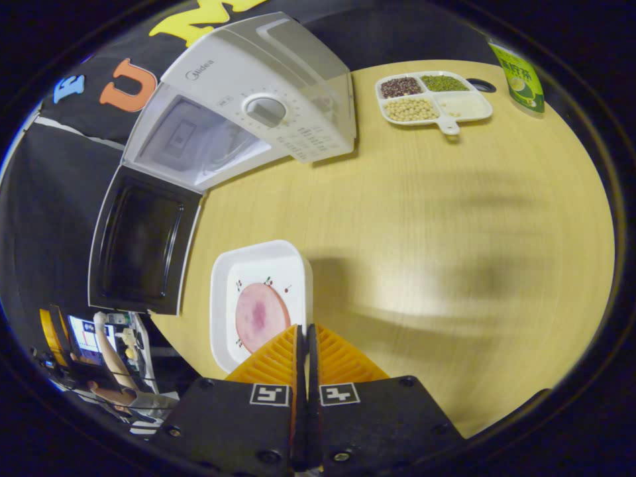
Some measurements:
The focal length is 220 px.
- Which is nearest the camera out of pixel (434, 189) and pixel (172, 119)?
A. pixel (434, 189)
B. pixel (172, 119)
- A
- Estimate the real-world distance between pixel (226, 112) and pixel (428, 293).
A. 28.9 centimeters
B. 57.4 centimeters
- A
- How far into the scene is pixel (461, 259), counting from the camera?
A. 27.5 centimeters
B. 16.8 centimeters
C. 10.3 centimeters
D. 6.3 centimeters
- B
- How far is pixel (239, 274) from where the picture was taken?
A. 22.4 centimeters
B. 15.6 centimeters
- A
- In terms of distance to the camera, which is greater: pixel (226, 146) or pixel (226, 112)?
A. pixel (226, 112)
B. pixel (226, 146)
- B
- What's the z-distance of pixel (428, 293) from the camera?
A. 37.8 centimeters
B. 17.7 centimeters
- B
